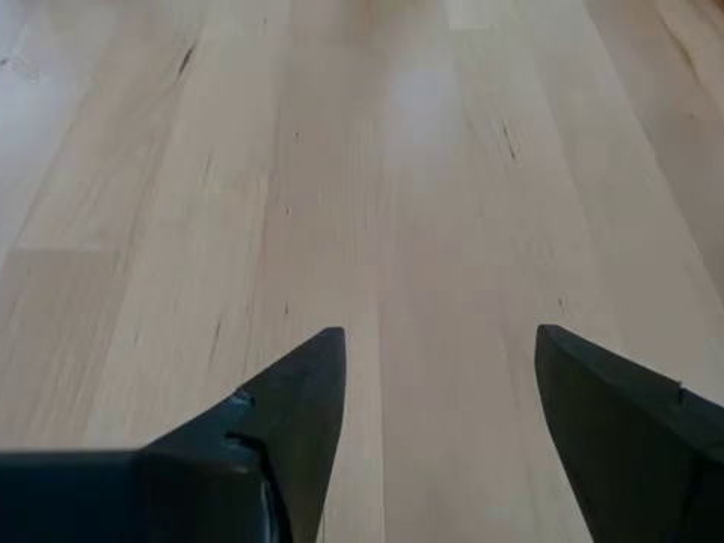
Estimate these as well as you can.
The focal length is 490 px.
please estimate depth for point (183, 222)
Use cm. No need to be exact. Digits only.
21
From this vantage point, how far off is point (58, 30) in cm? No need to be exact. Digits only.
27
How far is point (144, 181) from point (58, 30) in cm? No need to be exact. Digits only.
13
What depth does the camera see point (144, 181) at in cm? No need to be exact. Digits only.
22
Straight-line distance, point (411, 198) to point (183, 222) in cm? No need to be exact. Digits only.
10
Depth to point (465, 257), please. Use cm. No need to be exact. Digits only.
20
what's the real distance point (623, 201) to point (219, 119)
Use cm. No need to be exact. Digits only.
19
